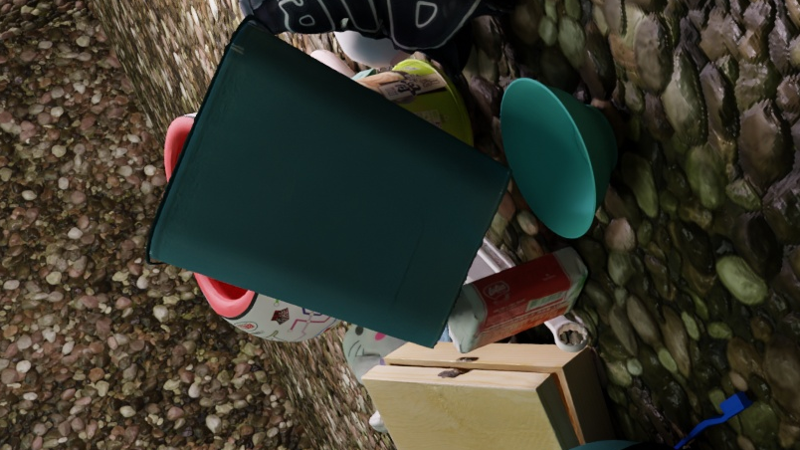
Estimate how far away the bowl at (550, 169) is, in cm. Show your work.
Opposite edges: (557, 89), (558, 235)
Real size ~ 10.7 cm
Size in the image = sqrt((558 - 557)**2 + (235 - 89)**2) = 146 px
Focal length ~ 910 px
Distance = focal length * real size / size in the image = 910 * 10.7 / 146 = 66.7 cm
